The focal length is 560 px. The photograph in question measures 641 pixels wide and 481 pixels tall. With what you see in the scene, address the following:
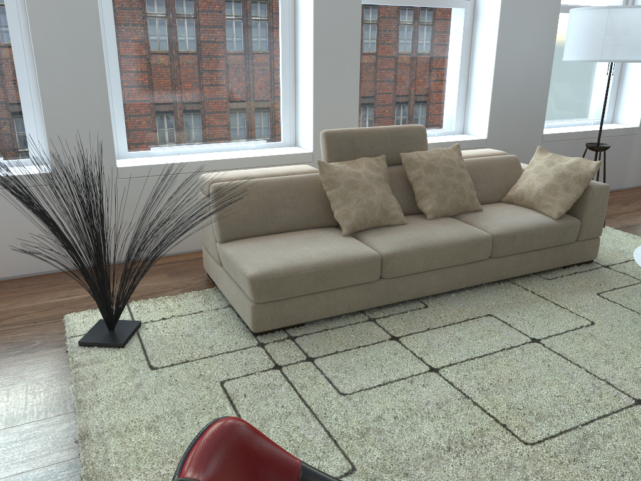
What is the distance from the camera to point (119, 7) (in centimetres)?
373

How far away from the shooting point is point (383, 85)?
4.79 meters

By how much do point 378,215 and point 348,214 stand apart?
194 mm

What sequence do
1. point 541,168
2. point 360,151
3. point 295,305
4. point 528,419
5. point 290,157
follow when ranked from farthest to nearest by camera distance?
point 290,157
point 541,168
point 360,151
point 295,305
point 528,419

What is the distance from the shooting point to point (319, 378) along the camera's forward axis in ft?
8.27

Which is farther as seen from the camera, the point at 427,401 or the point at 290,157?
the point at 290,157

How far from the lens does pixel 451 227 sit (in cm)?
344

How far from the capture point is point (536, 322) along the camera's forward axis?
3.05m

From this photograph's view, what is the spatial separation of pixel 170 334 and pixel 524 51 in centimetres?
394

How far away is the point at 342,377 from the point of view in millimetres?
2526

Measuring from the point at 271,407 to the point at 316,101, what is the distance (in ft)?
8.44

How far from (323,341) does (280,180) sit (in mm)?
1056

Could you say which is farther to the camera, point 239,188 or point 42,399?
point 239,188

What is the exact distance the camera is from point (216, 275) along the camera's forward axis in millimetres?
3365

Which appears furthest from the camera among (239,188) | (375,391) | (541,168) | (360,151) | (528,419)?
(541,168)

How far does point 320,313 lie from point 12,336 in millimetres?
1623

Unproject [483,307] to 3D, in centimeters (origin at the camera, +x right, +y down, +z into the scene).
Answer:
(95, 39, 322)

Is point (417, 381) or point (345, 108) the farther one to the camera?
point (345, 108)

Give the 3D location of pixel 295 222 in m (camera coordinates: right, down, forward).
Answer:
(-0.15, -0.11, 3.34)

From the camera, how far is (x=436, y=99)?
507 cm

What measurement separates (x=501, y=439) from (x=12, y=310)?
8.89 ft

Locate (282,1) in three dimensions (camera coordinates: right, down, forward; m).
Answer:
(-0.29, -1.80, 4.19)

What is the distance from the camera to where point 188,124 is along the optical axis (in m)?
4.16
